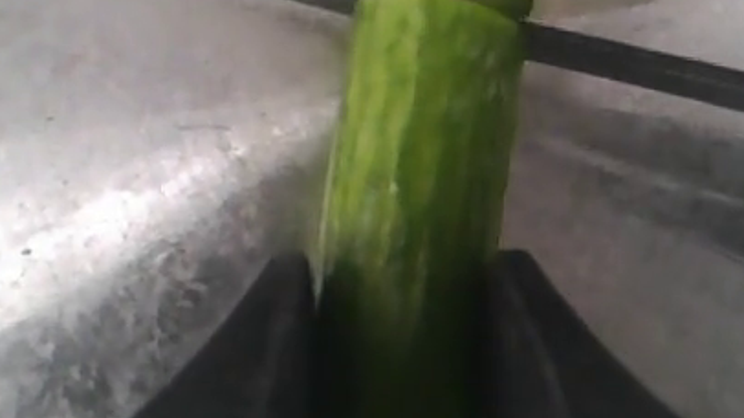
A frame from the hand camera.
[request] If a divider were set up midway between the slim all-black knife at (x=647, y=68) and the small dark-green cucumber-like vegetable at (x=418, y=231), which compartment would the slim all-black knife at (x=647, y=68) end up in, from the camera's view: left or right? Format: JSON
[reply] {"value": "right"}
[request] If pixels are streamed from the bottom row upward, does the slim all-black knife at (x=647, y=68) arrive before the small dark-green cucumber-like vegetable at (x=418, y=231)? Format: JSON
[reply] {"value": "no"}
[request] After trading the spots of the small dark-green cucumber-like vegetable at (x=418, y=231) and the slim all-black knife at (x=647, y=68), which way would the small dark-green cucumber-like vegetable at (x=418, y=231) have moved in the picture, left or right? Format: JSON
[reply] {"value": "right"}
